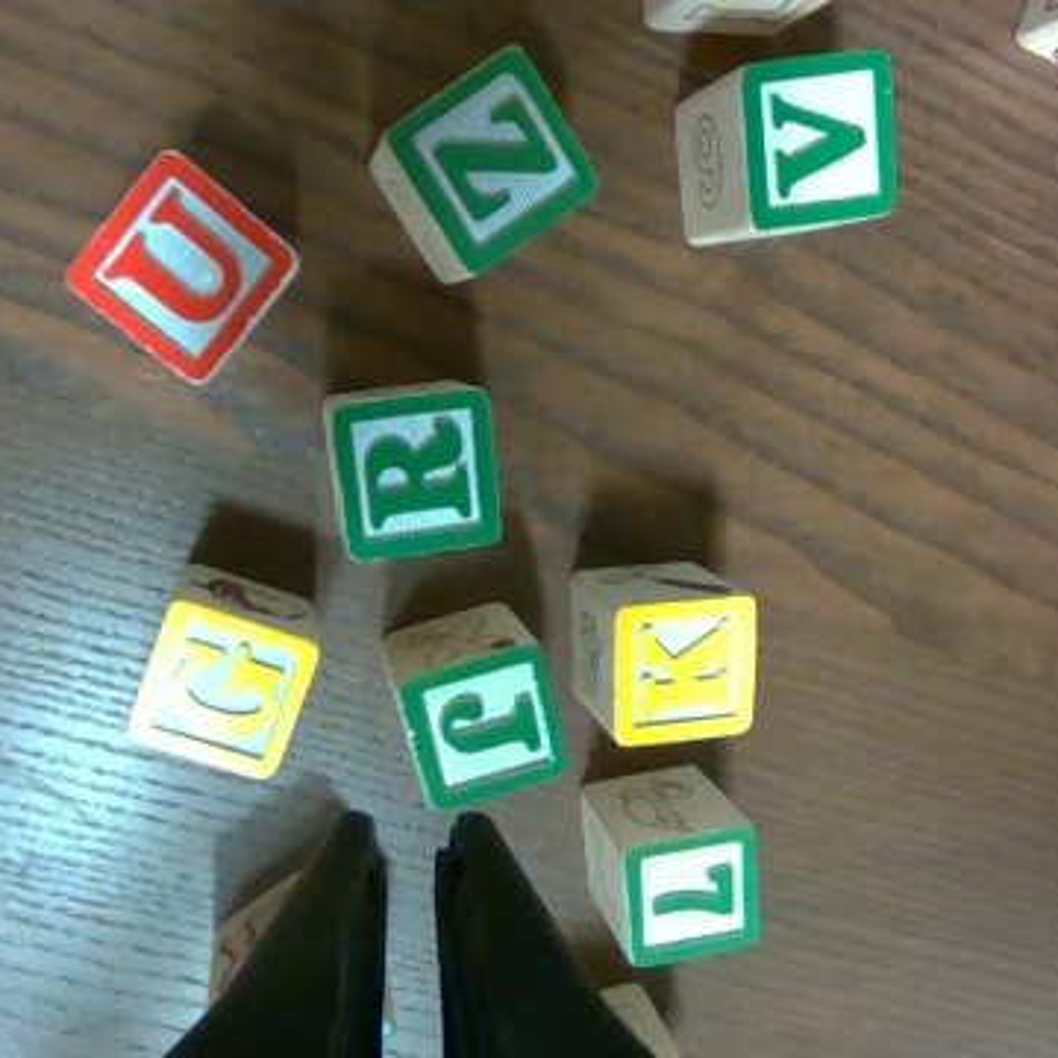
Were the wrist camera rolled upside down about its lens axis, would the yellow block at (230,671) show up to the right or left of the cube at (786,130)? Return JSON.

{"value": "right"}

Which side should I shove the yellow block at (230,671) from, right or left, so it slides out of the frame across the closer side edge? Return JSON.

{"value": "right"}

